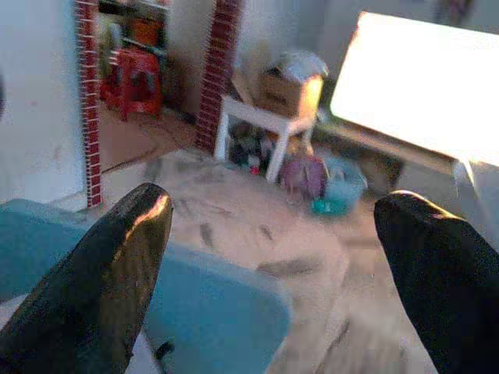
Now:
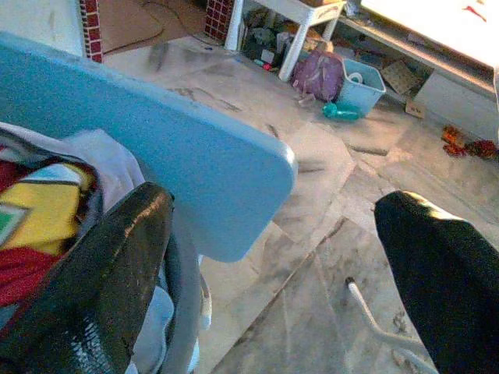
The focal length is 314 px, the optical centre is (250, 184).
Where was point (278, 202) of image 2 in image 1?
[279, 340]
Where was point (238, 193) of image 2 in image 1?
[240, 334]
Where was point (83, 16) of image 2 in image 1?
[85, 146]
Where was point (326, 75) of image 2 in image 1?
[310, 176]
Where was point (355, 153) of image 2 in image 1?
[348, 246]
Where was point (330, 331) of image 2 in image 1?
out of view
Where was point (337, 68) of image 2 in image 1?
[320, 170]
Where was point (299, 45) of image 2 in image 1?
[282, 151]
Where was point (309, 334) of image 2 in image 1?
out of view
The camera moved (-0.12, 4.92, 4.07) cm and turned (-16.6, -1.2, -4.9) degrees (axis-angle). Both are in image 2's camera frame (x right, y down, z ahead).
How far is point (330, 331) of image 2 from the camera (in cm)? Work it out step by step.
Match in image 1: out of view, so can't triangulate
Estimated depth ≈ 87.6 cm
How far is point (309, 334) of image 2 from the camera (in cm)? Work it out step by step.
Match in image 1: out of view, so can't triangulate
Estimated depth ≈ 85.7 cm
